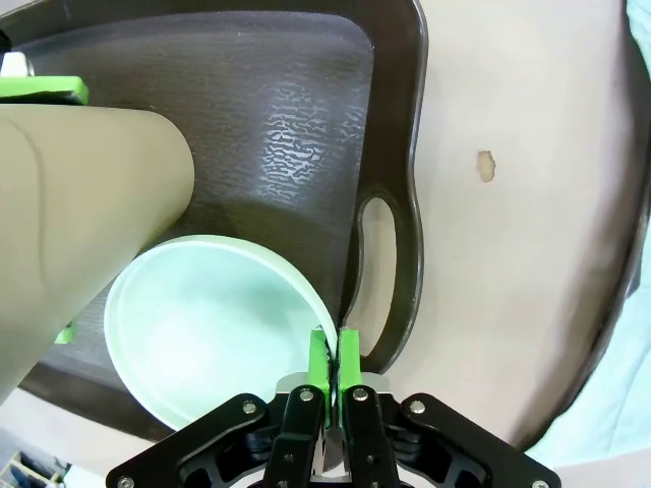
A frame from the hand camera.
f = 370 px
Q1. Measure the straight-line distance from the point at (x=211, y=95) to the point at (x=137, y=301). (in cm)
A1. Around 10.6 centimeters, point to point.

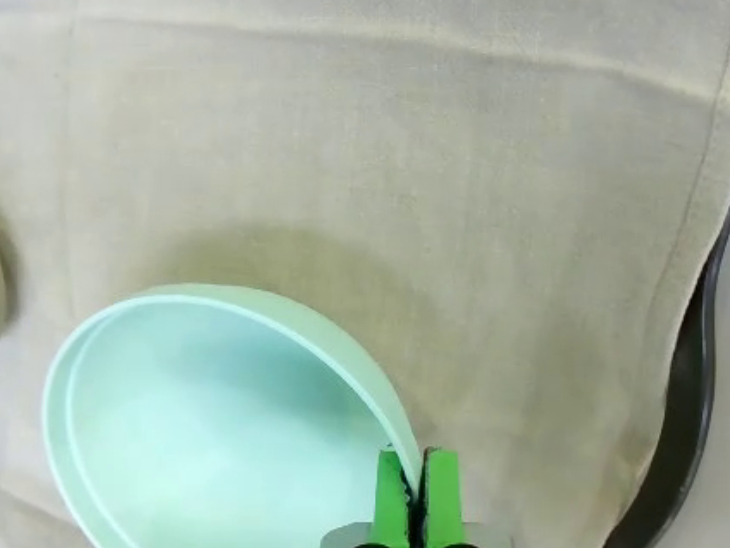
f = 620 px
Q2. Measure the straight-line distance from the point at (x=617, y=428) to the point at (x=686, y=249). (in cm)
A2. Around 6.4 centimeters, point to point.

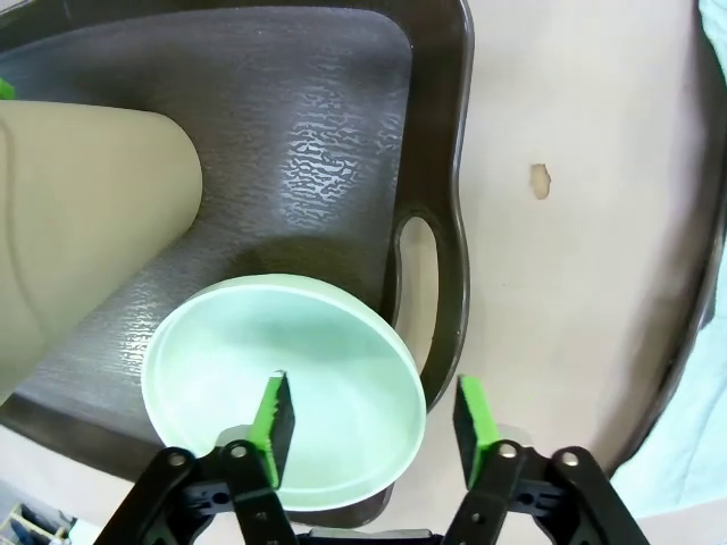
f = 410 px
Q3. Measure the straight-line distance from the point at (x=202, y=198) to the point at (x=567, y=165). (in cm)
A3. Around 16.4 centimeters, point to point.

